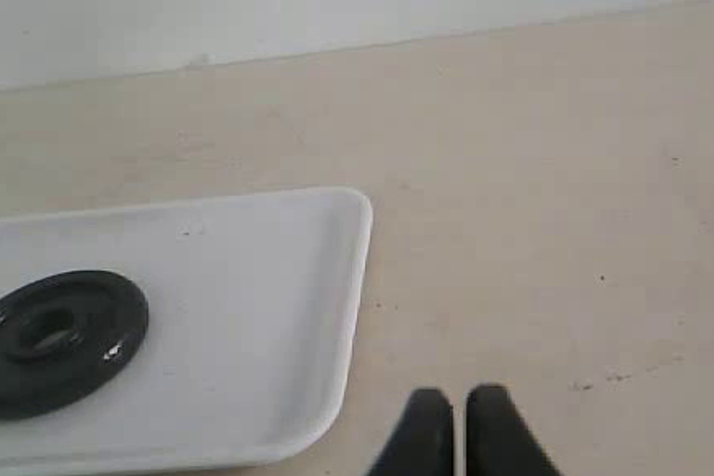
Give me the side offset to the white tray at <246, 277>, measured from the fingertips. Round it. Don't use digits. Answer: Eleven centimetres to the left
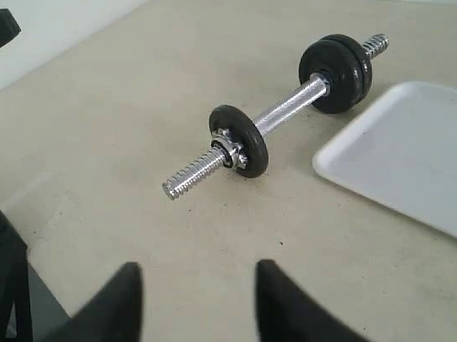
Give me the side offset to the white tray at <401, 155>, measured from the fingertips. Round it. Don't use digits. Answer: Twenty-two centimetres to the right
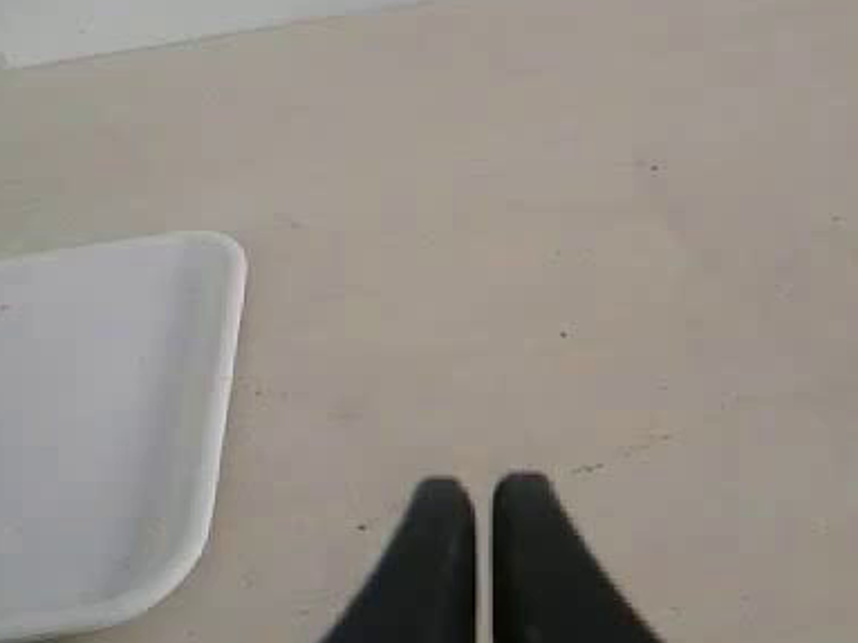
Give me the side offset to the white tray at <68, 370>, measured from the fingertips. Round it. Don't use digits. Answer: Sixteen centimetres to the left
